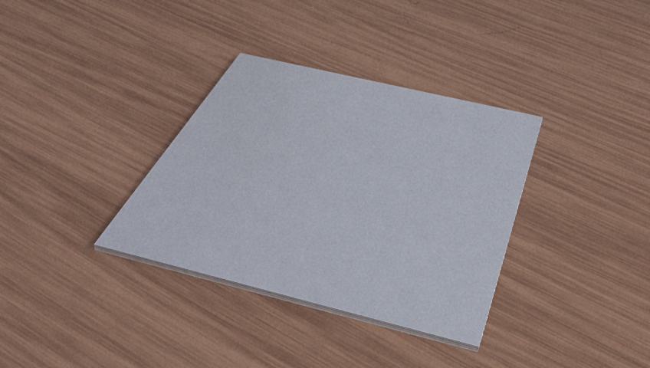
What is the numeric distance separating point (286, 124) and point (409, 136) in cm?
3.8

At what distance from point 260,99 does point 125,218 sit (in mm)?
68

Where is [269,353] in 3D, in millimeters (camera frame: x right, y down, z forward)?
(-13, 40, 241)

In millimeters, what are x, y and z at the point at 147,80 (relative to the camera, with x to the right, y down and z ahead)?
(-58, -34, 330)

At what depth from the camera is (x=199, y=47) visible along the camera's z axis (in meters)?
0.348

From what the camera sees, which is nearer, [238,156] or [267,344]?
[267,344]

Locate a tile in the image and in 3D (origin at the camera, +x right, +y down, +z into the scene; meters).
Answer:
[337,198], at (0.004, 0.004, 0.284)

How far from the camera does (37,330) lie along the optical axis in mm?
244

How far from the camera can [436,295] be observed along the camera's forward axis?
0.839 feet

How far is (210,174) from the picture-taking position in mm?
290

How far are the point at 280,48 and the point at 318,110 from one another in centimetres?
4.2

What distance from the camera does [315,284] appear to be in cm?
25.7

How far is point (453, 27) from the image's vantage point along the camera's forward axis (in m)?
0.366

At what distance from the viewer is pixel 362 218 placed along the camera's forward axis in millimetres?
278

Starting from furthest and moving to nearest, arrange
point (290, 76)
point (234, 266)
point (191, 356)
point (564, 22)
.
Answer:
point (564, 22) > point (290, 76) > point (234, 266) > point (191, 356)

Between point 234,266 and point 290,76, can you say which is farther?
point 290,76

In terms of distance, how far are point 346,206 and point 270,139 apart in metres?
0.038

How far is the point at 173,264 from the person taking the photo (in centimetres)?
26.1
